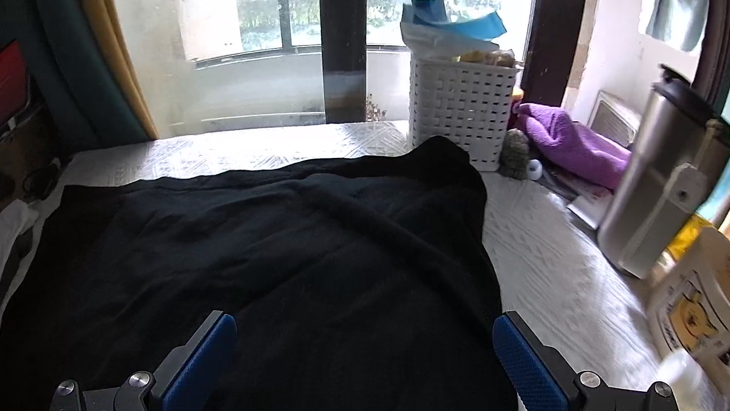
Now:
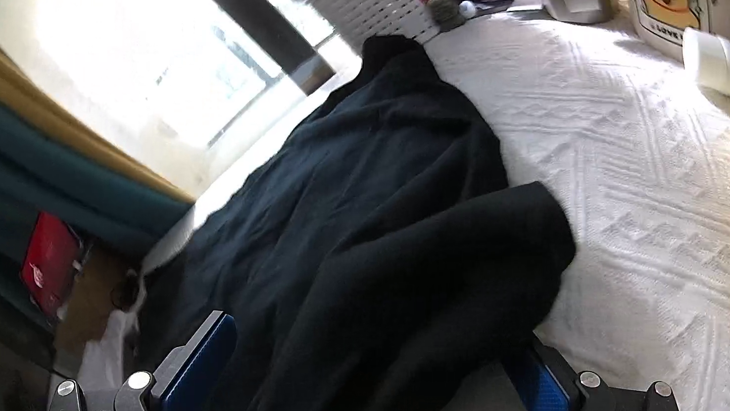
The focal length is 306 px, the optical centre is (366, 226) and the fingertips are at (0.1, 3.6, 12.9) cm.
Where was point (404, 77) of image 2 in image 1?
[455, 220]
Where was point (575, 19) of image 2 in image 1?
[614, 261]
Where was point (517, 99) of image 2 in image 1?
[533, 317]
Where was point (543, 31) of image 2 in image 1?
[584, 253]
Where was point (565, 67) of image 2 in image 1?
[583, 310]
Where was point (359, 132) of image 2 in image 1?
[386, 256]
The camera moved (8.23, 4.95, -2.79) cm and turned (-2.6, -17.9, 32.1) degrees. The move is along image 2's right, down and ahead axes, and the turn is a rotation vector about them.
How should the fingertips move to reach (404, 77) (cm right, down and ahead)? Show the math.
Same point in image 1: (455, 220)
Lens distortion: small
With the camera's turn undone = (455, 220) rotated by (2.6, 17.9, -32.1) degrees = (544, 122)
Shift in x = 544 − 404 = 140 px
Pixels from centre = 544 − 366 = 178 px
Depth = (focal length × move right − pixels from centre × move ahead) ÷ shift = (306 × 8.23 − 178 × (-2.79)) ÷ 140 = (2518.38 − (-496.62)) ÷ 140 = 3015 ÷ 140 = 21.5 cm
Right of the camera ≈ 3.0 cm
Down from the camera ≈ -11.5 cm
From the fingertips = (right, down, depth) − fingertips = (3.0, -11.5, 21.5) − (0.1, 3.6, 12.9) = (2.9, -15.1, 8.6) cm
Would the fingertips close on that exact spot? no
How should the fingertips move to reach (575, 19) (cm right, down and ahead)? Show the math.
Same point in image 1: (614, 261)
Lens distortion: too large to triangulate
Depth ≈ 15.2 cm
Right of the camera ≈ 16.2 cm
Down from the camera ≈ -16.0 cm
From the fingertips = (right, down, depth) − fingertips = (16.2, -16.0, 15.2) − (0.1, 3.6, 12.9) = (16.1, -19.6, 2.3) cm
Would the fingertips close on that exact spot? no
